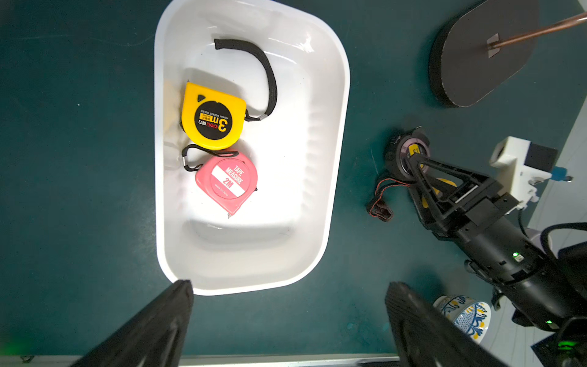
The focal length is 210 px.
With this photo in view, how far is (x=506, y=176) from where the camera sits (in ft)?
0.762

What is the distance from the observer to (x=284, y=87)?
241 millimetres

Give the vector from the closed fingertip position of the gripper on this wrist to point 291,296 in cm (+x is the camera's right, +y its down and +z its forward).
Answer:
(0.2, 11.4, 21.0)

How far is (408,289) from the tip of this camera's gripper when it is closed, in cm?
5.1

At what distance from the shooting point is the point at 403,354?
0.083m

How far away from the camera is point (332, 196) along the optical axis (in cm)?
21.6

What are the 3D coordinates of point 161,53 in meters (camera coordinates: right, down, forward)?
(-0.093, -0.084, 0.147)

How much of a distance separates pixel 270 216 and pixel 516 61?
0.445 m

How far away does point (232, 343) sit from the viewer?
0.291m

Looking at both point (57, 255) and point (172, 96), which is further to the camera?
point (57, 255)

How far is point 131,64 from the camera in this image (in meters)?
0.195

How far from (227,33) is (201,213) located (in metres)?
0.182

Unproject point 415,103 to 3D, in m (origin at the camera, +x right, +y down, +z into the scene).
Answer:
(0.184, -0.103, 0.303)

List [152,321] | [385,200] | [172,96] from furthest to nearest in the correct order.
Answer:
[385,200]
[172,96]
[152,321]

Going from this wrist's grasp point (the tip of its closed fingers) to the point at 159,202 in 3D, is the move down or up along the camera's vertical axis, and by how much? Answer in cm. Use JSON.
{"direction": "up", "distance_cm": 3.2}

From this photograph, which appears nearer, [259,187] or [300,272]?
[300,272]

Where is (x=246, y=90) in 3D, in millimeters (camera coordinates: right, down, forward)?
(-49, -92, 229)

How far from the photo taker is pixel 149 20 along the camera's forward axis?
0.192 meters

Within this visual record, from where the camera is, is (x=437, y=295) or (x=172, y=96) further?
(x=437, y=295)

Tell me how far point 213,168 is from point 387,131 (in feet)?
0.794

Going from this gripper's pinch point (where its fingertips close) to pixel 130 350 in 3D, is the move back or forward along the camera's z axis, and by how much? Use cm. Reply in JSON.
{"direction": "back", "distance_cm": 3.3}

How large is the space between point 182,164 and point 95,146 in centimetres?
7.9

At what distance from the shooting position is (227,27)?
0.195 metres

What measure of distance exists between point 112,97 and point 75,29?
2.17 inches

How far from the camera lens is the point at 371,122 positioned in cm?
28.7

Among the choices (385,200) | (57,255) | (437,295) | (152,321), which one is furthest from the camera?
(437,295)

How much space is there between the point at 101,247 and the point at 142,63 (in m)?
0.183
